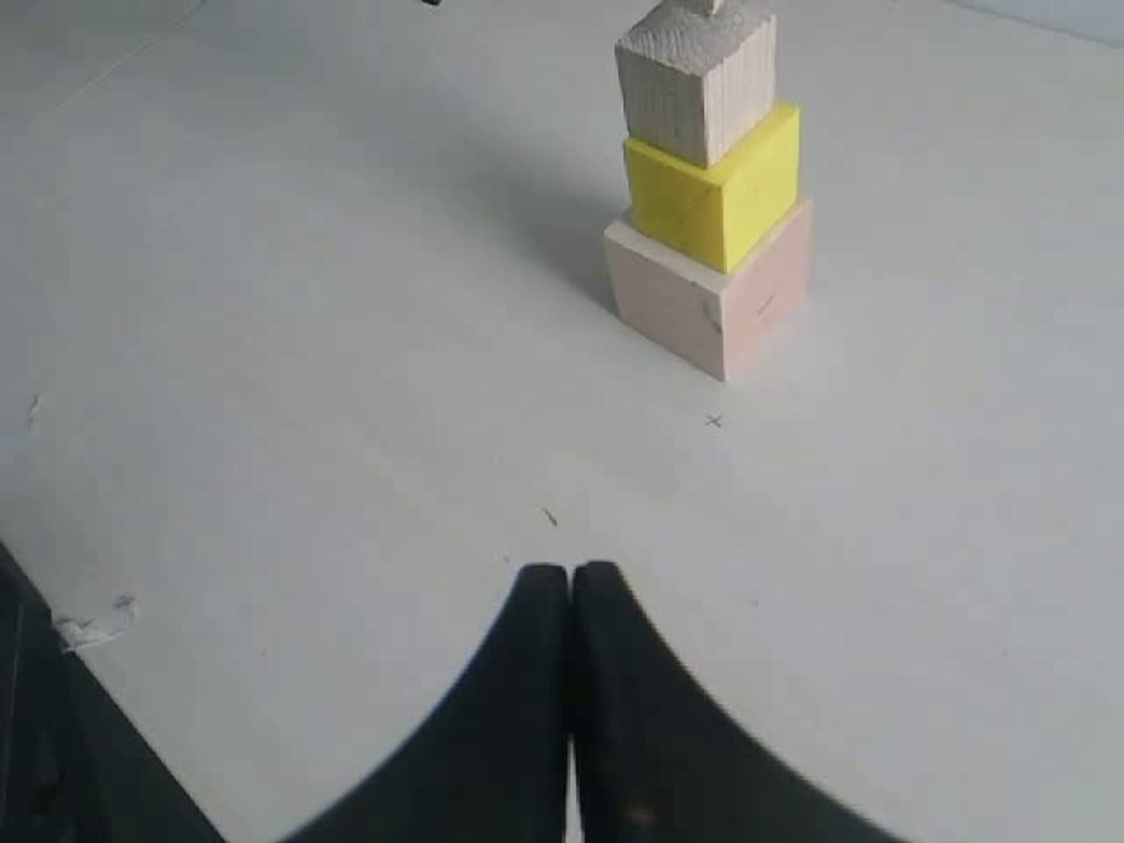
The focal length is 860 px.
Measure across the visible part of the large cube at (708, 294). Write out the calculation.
Real size ≈ 11.1 cm
Opposite edges: (614, 303), (805, 286)
Apparent size = √((805 − 614)² + (303 − 286)²) = 192 px
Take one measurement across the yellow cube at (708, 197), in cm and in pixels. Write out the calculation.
Real size ≈ 8.6 cm
Opposite edges: (631, 216), (798, 177)
Apparent size = √((798 − 631)² + (216 − 177)²) = 171 px
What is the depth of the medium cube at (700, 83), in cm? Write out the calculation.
Real size ≈ 6.8 cm
Opposite edges: (620, 83), (775, 83)
Apparent size = 775 − 620 = 155 px
Depth = focal length × real size / apparent size = 860 × 6.8 / 155 = 37.7 cm
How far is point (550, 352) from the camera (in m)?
0.540
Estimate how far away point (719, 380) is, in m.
0.503
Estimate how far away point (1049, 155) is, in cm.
54.7
